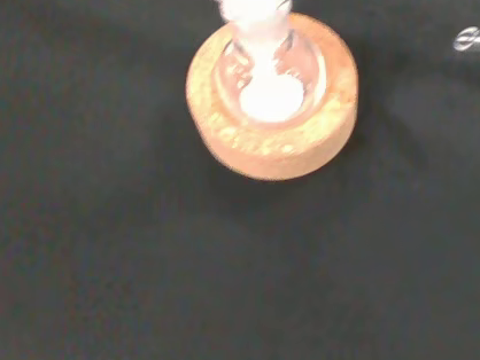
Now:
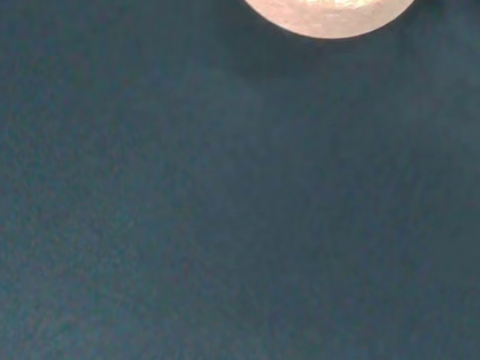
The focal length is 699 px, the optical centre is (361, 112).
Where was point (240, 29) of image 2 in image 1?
[221, 183]
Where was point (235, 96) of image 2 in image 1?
[223, 234]
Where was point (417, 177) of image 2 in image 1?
[368, 271]
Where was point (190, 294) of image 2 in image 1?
out of view
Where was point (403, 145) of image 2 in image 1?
[354, 249]
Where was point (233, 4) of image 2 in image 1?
[214, 166]
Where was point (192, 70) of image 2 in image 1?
[188, 220]
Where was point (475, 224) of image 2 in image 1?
[418, 300]
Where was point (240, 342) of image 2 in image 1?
out of view
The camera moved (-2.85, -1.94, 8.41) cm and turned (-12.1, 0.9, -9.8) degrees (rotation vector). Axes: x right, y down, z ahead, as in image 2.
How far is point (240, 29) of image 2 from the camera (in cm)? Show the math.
In image 1: (221, 183)
Lens distortion: small
Without the rotation = (221, 183) rotated by (12.1, -0.9, 9.8) degrees = (211, 9)
Shift in x = 211 - 240 = -29 px
Pixels from centre = 211 - 361 = -150 px
Depth = (focal length * move right - pixels from centre * move ahead) / shift = (699 * (-2.85) - (-150) * 8.41) / (-29) = (-1992.15 - (-1261.5)) / (-29) = -730.65 / (-29) = 25.2 cm
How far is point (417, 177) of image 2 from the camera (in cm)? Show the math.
In image 1: (368, 271)
Lens distortion: small
Without the rotation = (368, 271) rotated by (12.1, -0.9, 9.8) degrees = (343, 119)
Shift in x = 343 - 417 = -74 px
Pixels from centre = 343 - 361 = -18 px
Depth = (focal length * move right - pixels from centre * move ahead) / shift = (699 * (-2.85) - (-18) * 8.41) / (-74) = (-1992.15 - (-151.38)) / (-74) = -1840.77 / (-74) = 24.9 cm
